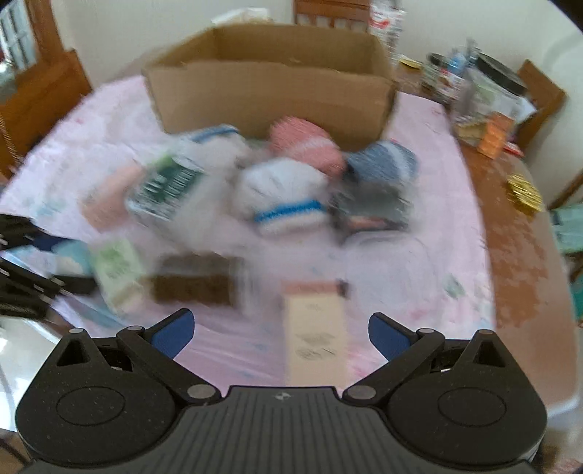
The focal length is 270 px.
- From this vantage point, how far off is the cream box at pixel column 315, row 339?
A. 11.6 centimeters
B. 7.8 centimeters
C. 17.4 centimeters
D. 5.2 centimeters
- C.
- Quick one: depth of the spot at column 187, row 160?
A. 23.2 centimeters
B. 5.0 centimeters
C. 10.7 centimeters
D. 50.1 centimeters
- A.
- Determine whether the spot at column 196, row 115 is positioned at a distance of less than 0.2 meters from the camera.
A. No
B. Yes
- A.
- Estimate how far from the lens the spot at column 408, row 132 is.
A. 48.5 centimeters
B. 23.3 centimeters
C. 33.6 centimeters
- C.
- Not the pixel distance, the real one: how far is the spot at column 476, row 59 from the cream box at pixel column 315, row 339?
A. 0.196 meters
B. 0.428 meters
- B.
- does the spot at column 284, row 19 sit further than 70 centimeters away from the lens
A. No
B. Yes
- B.
